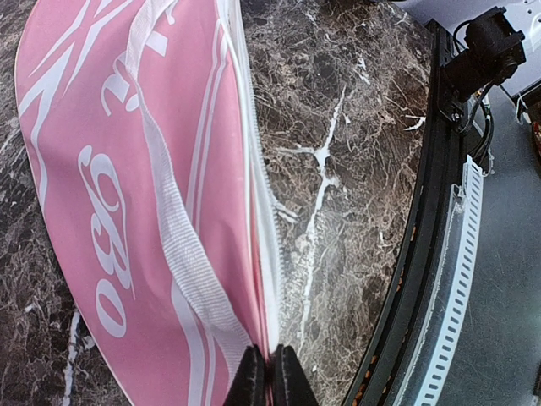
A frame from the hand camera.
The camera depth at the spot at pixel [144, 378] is 15.8 centimeters.
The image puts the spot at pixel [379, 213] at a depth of 26.2 centimeters.
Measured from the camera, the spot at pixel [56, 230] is 16.4 centimeters away.
